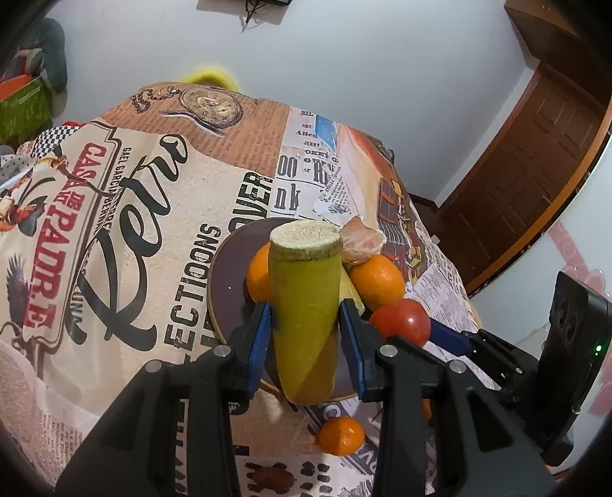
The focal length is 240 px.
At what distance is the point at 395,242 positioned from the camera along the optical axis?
0.342 meters

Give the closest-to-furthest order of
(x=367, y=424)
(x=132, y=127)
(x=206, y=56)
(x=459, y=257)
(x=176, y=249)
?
(x=367, y=424), (x=176, y=249), (x=132, y=127), (x=206, y=56), (x=459, y=257)

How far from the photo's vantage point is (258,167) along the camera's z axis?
0.333 m

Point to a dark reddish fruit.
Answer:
(272, 476)

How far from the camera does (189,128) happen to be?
286mm

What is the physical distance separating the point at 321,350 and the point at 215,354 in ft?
0.191

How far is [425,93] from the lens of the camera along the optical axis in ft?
3.715

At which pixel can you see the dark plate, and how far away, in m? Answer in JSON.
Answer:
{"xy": [226, 275], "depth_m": 0.187}

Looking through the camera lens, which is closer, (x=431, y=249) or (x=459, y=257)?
(x=431, y=249)

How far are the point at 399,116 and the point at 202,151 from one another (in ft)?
4.621

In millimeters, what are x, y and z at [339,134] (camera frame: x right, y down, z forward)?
(72, -245, 472)

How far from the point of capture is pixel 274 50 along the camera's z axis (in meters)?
0.826

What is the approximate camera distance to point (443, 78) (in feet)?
3.400

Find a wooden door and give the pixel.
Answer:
(536, 153)

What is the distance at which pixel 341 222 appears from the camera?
0.319 meters

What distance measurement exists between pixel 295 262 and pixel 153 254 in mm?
158

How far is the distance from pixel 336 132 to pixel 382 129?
108.2 cm

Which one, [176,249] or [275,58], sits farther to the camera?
[275,58]

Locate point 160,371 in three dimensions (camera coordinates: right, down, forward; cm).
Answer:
(-5.1, 4.3, 6.1)

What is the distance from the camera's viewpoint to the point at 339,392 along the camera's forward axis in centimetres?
15.6
